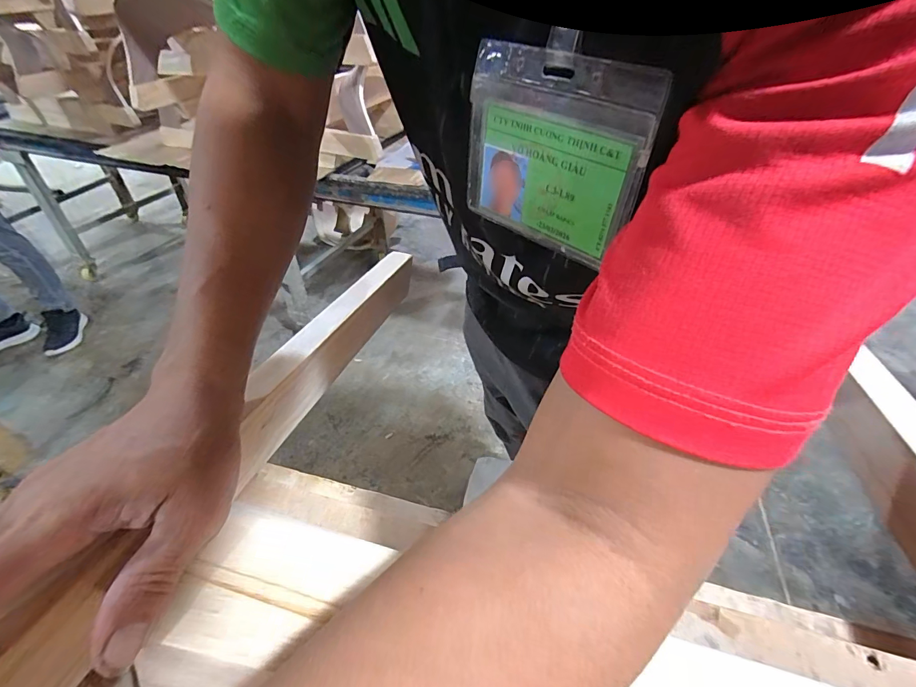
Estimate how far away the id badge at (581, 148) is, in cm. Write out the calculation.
Endpoints: (579, 31), (512, 231)
Actual size ~ 10.0 cm
Size in the image = sqrt((579 - 512)**2 + (231 - 31)**2) = 211 px
Focal length ~ 400 px
Depth = focal length * actual size / size in the image = 400 * 10.0 / 211 = 19.0 cm
